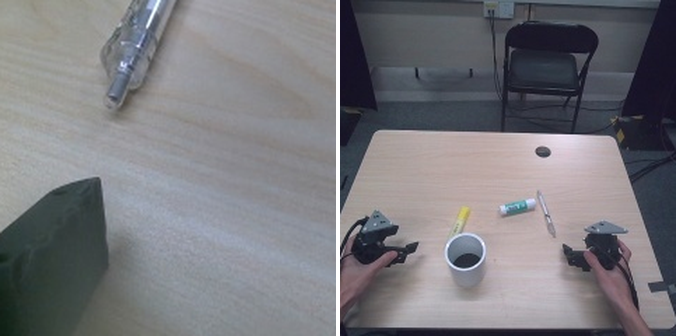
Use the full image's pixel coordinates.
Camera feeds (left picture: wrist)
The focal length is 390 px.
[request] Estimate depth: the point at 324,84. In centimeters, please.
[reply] 12.5 centimeters
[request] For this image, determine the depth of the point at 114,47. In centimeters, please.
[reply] 13.7 centimeters
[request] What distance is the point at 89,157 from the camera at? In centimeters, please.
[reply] 12.3 centimeters
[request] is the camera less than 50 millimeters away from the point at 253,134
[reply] Nope
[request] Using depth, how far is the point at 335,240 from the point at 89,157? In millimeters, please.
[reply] 75 millimeters
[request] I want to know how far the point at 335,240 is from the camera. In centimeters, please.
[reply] 9.9 centimeters
